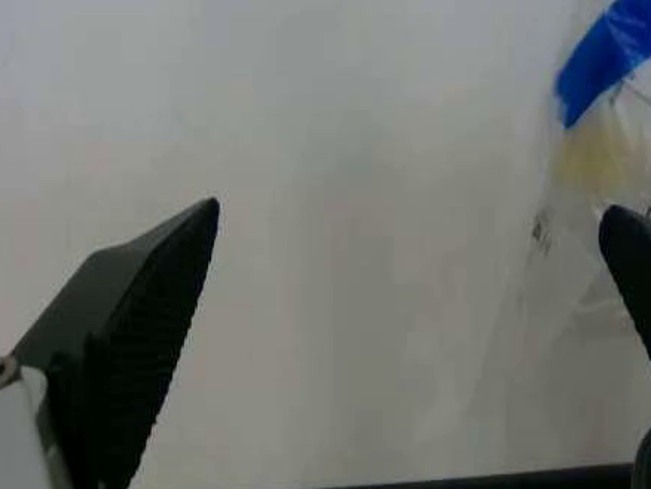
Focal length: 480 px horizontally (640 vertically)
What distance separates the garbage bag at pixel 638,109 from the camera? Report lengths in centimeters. 46.9 cm
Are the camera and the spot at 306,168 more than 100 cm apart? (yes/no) No
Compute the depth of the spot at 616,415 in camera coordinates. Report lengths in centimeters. 56.7 cm
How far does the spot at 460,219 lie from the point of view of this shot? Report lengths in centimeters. 51.8 cm
